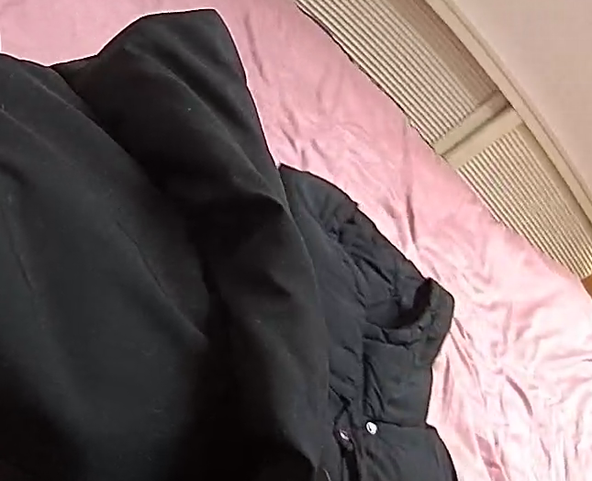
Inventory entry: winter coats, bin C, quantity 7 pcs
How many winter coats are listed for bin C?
The entry lists 7 pcs.
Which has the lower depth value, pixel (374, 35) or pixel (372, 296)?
Pixel (372, 296).
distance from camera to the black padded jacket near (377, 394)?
0.54 metres.
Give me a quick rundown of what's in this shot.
Dark clothing, including a quilted piece with snap buttons, is lying on a shiny pink sheet, with cream ribbed panels along the upper right.
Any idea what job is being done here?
It looks like clothes are being handled on a bed, maybe for folding or sorting, but a single frame doesn't confirm which.
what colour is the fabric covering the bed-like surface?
It's pink.
